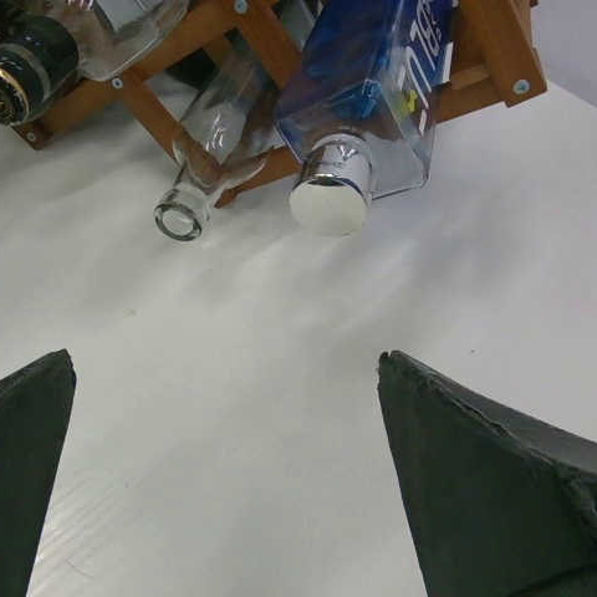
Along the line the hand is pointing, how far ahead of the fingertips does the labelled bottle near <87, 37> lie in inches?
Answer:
7.4 inches.
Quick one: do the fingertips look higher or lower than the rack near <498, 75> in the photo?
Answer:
Lower.
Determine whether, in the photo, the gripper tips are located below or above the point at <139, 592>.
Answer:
Above.
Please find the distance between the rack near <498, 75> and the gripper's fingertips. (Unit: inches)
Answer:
9.4 inches.
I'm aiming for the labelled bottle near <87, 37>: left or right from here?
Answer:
Left.
